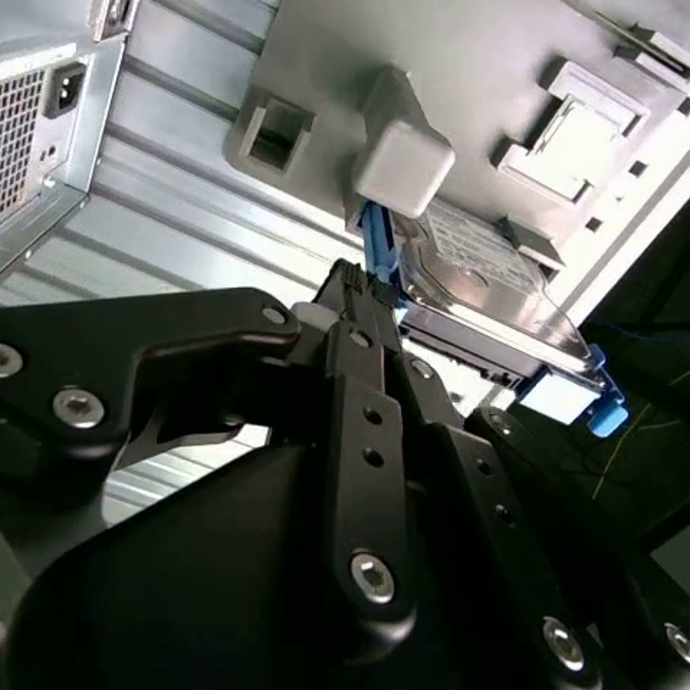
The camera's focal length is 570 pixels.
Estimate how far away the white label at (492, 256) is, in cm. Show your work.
Physical span ~ 5.9 cm
Edges: (430, 224), (530, 276)
Span in pixels = sqrt((530 - 430)**2 + (276 - 224)**2) = 113 px
Distance = focal length * physical span / span in pixels = 570 * 5.9 / 113 = 29.8 cm
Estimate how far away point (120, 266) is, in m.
0.38
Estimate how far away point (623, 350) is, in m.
1.34
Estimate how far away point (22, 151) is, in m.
0.27
